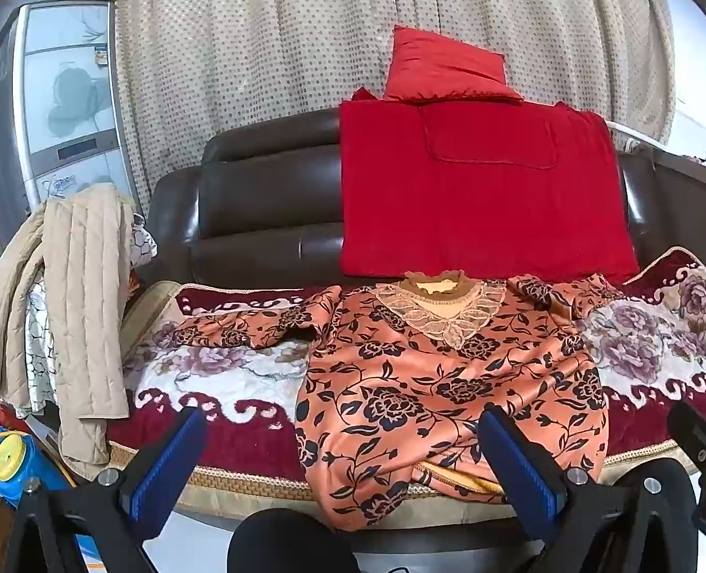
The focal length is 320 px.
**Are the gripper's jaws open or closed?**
open

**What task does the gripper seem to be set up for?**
handling or folding clothes

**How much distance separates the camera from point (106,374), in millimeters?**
403 mm.

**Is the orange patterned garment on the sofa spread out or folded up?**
spread out

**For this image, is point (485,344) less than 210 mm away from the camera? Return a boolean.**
False

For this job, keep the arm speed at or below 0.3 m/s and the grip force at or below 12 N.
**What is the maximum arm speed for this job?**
The maximum arm speed is 0.3 m/s.

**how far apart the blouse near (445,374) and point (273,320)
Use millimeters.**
Approximately 365 mm.

